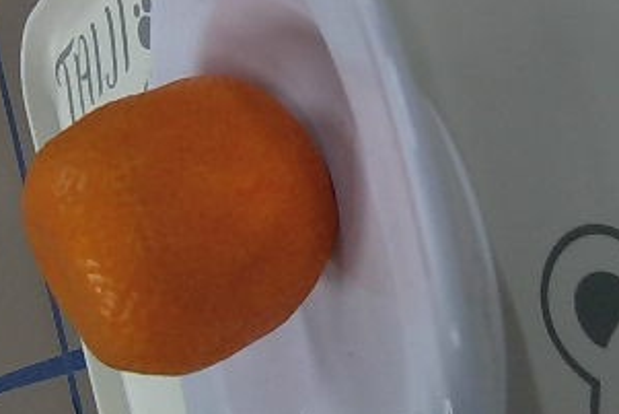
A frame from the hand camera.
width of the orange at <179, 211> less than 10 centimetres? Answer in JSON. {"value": true}
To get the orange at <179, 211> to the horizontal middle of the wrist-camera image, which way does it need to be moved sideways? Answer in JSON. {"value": "right"}
